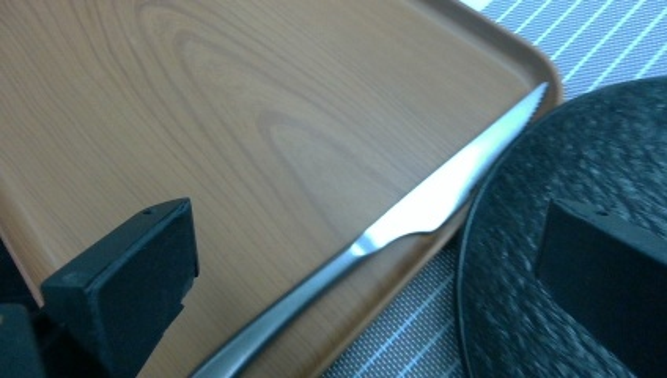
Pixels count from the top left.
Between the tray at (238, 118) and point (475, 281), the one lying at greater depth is the tray at (238, 118).
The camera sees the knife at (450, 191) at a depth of 16cm.
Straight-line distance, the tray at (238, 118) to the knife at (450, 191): 12cm.
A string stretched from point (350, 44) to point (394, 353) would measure 17cm.
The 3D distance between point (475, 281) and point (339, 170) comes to 8cm.
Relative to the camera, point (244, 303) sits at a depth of 16cm.
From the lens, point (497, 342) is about 13cm away.
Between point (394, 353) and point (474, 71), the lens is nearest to point (394, 353).
